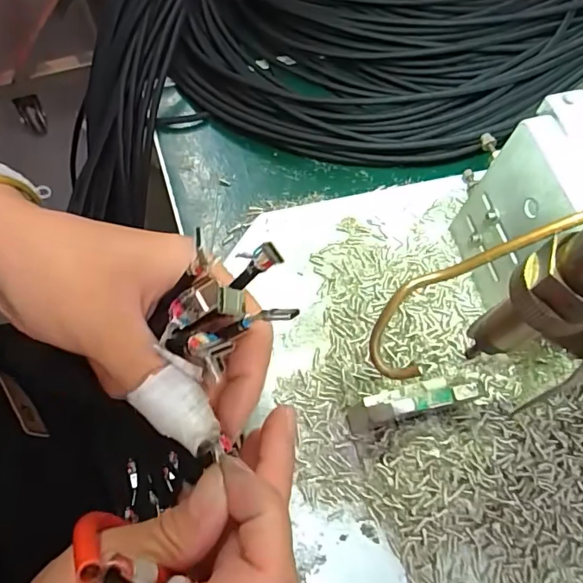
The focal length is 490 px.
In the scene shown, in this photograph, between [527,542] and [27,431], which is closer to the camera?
[527,542]

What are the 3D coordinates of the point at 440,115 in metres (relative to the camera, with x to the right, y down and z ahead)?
(0.102, -0.121, 0.338)

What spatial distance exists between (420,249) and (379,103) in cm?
13.2

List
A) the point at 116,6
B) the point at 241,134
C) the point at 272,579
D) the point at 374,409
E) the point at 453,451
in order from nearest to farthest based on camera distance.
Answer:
the point at 272,579, the point at 374,409, the point at 453,451, the point at 241,134, the point at 116,6

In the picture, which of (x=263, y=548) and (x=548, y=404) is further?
(x=548, y=404)

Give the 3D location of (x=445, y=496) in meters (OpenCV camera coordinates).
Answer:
(0.066, 0.087, 0.210)

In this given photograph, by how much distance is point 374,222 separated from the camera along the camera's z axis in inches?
10.66

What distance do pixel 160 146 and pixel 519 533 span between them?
0.28 m

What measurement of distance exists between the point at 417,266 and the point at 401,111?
0.14m

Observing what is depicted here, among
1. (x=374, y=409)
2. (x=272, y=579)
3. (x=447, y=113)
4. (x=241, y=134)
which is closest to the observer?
(x=272, y=579)

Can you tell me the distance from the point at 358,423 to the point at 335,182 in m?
0.14

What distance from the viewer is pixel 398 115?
34.2 centimetres

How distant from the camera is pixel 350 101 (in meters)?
0.34

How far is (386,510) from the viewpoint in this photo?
0.690 ft

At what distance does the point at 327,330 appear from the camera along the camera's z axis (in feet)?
0.80

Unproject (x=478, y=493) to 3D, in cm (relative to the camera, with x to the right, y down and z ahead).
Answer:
(8.0, 8.7, 21.1)

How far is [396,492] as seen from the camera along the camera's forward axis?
0.21 meters

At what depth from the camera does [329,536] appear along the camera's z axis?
0.681 ft

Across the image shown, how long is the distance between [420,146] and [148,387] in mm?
266

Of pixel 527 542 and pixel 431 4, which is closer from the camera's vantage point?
pixel 527 542

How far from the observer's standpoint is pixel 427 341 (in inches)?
9.42

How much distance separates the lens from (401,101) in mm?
338

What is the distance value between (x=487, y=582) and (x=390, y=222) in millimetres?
175
